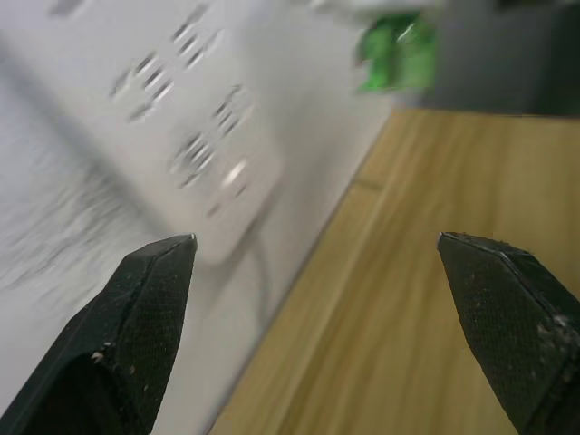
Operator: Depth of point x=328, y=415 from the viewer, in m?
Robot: 0.314 meters
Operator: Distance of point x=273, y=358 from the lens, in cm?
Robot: 35.6 centimeters
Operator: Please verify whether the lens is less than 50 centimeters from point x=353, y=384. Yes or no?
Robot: Yes
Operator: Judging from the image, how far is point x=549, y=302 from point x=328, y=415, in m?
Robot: 0.300 meters
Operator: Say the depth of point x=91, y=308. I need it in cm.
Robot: 6.6 centimeters
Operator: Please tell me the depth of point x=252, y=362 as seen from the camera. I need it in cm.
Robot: 35.4 centimeters
